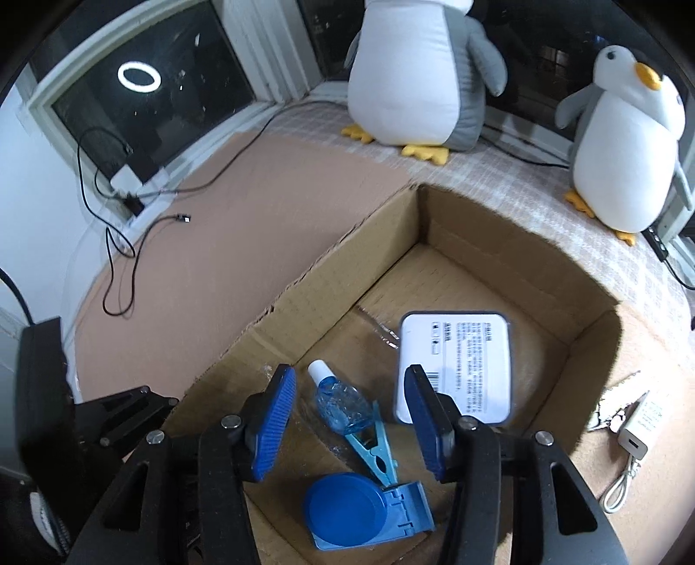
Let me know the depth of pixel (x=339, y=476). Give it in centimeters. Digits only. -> 12.9
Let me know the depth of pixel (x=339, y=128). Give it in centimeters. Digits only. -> 34.6
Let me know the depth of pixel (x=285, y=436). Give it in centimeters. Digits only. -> 16.6
